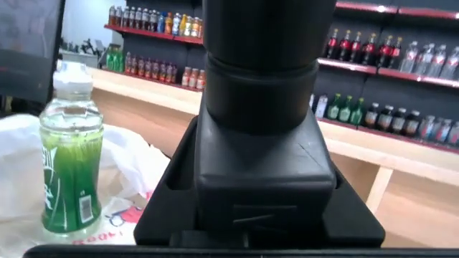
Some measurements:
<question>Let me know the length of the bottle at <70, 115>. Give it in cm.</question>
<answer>Roughly 21.9 cm</answer>
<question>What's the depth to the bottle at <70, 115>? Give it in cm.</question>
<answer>Roughly 26.0 cm</answer>
